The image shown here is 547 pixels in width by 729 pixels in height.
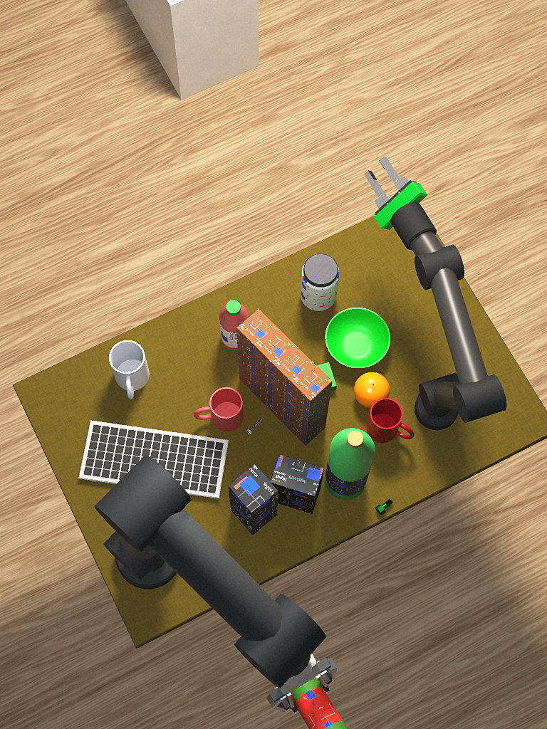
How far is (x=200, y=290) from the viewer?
357.5 cm

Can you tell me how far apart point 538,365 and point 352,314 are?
96.9 centimetres

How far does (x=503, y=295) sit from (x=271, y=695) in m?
1.73

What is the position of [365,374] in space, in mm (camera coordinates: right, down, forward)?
(196, 22, 2651)

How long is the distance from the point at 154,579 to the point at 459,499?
1132 mm

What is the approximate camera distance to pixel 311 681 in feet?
7.45

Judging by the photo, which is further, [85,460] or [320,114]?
[320,114]

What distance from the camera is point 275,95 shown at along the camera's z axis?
380.0 centimetres

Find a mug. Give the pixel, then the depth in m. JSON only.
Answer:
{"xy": [223, 409], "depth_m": 2.679}

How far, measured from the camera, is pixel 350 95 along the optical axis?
3802 mm

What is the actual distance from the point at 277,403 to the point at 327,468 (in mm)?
177

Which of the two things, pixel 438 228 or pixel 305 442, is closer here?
pixel 305 442

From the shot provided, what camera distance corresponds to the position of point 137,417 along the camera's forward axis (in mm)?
2676

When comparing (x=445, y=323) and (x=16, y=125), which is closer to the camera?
(x=445, y=323)

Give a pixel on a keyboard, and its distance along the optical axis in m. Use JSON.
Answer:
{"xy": [164, 446], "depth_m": 2.636}

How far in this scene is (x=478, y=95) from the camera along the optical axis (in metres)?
3.81

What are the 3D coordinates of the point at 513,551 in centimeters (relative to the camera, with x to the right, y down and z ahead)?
(64.6, 50.2, 331.9)

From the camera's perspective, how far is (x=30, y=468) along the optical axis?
11.120ft

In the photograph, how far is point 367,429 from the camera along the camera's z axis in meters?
2.65
